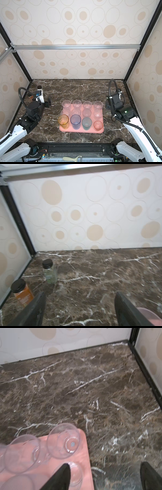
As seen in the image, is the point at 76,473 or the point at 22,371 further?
the point at 22,371

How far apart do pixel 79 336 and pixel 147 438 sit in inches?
20.79

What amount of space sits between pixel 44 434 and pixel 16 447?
3.62 inches

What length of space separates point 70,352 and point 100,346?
152 mm

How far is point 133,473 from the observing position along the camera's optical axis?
28.6 centimetres

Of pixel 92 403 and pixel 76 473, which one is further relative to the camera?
pixel 92 403

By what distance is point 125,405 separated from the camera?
1.222ft

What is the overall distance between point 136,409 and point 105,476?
24.2cm

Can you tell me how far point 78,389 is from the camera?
44.2 centimetres

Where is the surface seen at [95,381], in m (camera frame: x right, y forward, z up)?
(0.065, 0.442, 0.110)

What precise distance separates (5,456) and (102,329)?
582 millimetres

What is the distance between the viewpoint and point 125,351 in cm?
47.6

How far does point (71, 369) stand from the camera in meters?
0.491

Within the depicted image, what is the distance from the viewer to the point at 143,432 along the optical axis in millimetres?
321

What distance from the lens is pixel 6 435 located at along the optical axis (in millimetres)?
423

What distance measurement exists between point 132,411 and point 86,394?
7.56 inches

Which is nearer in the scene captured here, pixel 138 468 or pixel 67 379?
pixel 138 468

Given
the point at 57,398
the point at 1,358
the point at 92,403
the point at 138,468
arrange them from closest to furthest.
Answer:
the point at 138,468 → the point at 92,403 → the point at 57,398 → the point at 1,358

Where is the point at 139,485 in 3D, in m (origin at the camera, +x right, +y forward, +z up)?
(0.172, 0.271, -0.213)

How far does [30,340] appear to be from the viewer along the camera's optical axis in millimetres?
525

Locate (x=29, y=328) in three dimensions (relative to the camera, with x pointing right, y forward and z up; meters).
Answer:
(-0.202, 0.486, 0.309)

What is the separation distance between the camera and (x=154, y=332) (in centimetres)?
37.7

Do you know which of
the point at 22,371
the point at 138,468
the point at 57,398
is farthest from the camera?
the point at 22,371
